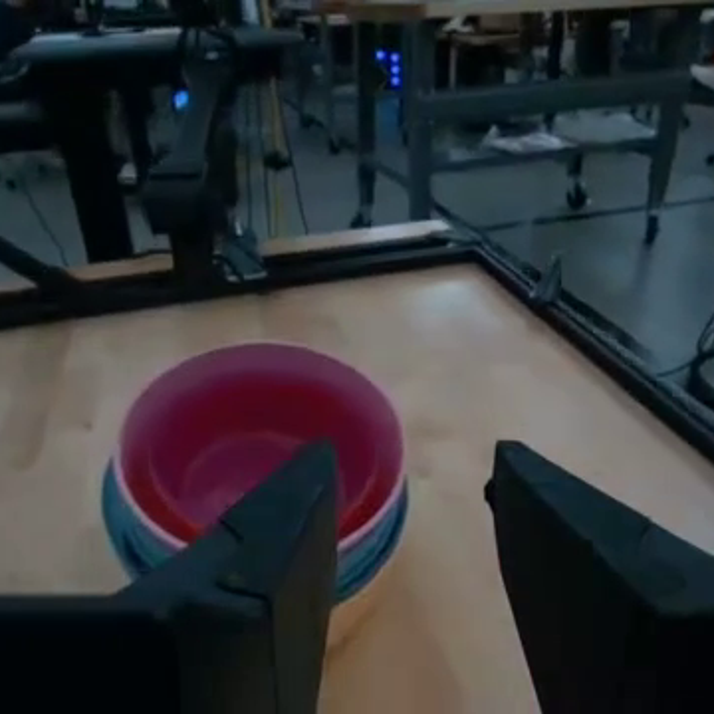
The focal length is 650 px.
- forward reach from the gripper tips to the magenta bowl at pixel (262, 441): 0.278 m
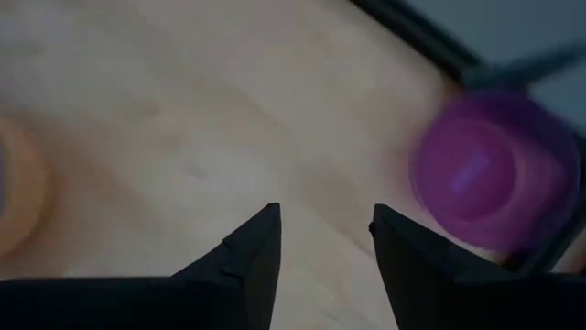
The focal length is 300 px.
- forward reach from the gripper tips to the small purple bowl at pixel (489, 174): 0.146 m
